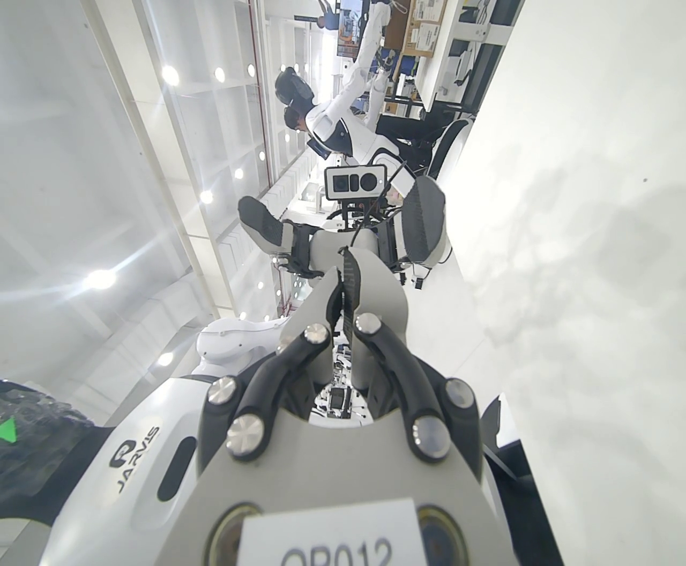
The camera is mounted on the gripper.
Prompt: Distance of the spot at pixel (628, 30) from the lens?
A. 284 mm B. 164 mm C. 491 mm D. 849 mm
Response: B.

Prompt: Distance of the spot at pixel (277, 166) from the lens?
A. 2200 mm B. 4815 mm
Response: B.

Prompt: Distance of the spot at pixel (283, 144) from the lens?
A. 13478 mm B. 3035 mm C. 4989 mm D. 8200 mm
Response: C.

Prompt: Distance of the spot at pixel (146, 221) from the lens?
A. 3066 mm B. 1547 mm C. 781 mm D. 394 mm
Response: A.

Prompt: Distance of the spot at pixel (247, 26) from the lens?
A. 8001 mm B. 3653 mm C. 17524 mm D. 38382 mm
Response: B.

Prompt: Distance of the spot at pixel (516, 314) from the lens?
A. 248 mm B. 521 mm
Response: A.

